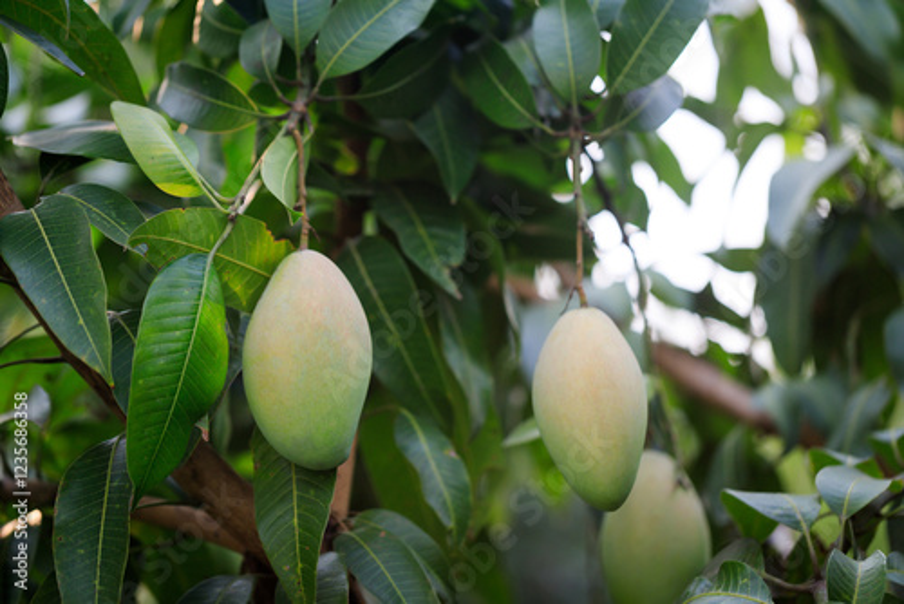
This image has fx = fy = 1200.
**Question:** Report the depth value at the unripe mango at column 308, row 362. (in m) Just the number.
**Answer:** 0.669

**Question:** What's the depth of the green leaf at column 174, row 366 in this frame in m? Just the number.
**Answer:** 0.667

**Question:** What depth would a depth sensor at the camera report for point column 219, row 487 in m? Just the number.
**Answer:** 0.783

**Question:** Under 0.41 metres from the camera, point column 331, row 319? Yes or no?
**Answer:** no

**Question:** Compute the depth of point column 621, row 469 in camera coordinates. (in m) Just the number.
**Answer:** 0.696

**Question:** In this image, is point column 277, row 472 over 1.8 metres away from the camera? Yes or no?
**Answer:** no

